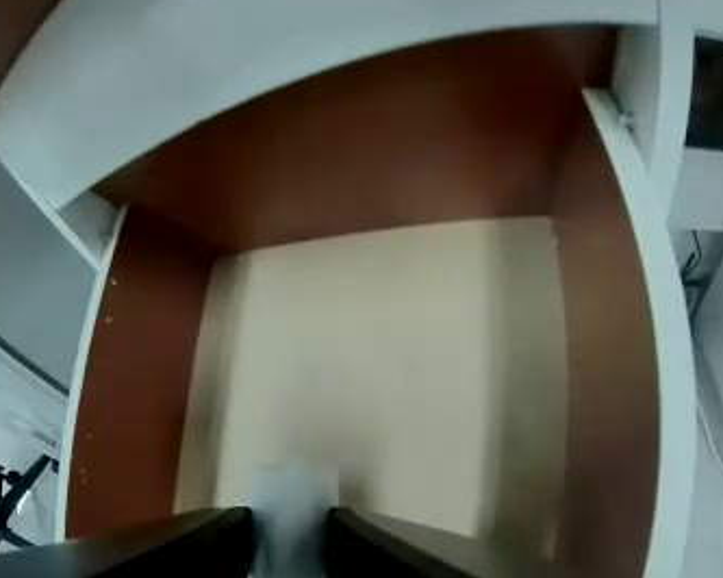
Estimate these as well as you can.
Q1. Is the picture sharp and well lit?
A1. No, it is rather soft and blurry, with dim, uneven lighting and shadows inside the drawer.

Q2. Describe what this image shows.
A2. A wrist or gripper camera looks into an open drawer with reddish-brown sides and a pale bottom, while a blurry whitish object sits between the dark gripper fingers.

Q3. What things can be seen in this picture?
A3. An open drawer with reddish-brown sides and a pale bottom, white furniture panels, dark gripper fingers and a blurry whitish object between them.

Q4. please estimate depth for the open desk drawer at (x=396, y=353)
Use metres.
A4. Somewhere near 0.208 m.

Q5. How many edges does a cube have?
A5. A cube has 12 edges.

